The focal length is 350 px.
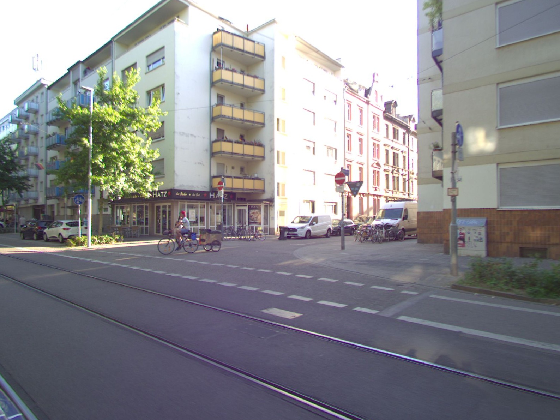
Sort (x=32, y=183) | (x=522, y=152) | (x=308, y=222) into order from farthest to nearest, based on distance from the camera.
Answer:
1. (x=32, y=183)
2. (x=308, y=222)
3. (x=522, y=152)

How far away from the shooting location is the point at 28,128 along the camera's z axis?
43159 mm

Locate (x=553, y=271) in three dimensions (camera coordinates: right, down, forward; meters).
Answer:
(5.38, 1.18, 7.18)

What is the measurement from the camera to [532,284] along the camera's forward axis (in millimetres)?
7126

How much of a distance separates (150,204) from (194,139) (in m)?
5.92

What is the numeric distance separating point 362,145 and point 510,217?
30383 mm

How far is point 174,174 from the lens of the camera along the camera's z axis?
2503 cm

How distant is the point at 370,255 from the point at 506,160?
557cm

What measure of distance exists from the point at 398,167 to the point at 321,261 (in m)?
41.2

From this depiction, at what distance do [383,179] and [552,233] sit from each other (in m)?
34.5

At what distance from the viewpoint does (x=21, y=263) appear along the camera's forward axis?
38.2ft

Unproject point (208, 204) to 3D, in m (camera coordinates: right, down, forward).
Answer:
(-5.62, -0.43, 27.22)

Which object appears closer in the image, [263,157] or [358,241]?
[358,241]

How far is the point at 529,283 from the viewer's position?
7.22 m

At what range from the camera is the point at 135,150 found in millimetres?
20524

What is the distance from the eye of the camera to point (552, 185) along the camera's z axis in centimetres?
1165

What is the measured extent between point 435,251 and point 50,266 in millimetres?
13604

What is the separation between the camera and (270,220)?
28.9m

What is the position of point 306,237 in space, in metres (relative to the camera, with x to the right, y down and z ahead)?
(1.82, 1.82, 24.60)

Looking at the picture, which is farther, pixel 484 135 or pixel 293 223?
pixel 293 223

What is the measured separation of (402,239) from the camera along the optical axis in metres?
21.8

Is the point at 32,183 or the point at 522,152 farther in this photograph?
the point at 32,183

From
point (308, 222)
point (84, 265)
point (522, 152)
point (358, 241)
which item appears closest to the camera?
point (84, 265)
